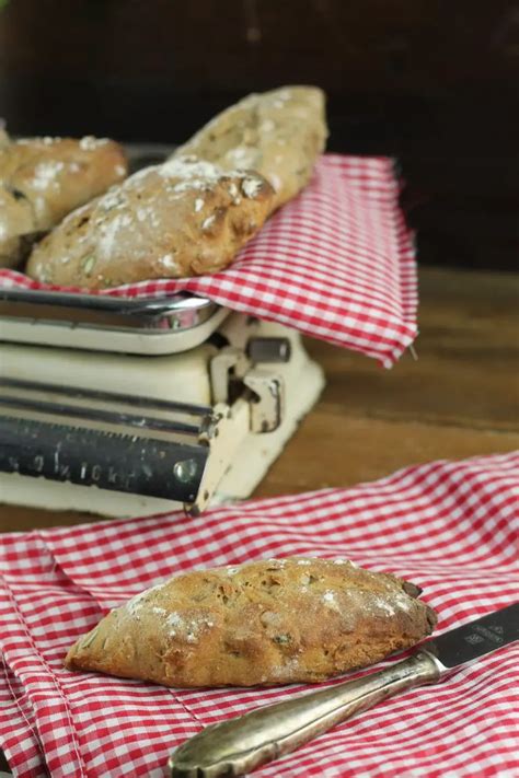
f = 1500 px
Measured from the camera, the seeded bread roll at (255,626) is 635 millimeters away.
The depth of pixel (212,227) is 785 millimeters.
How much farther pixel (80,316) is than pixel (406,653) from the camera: 119 millimeters.
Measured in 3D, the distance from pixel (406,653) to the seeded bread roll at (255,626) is 70 millimeters.
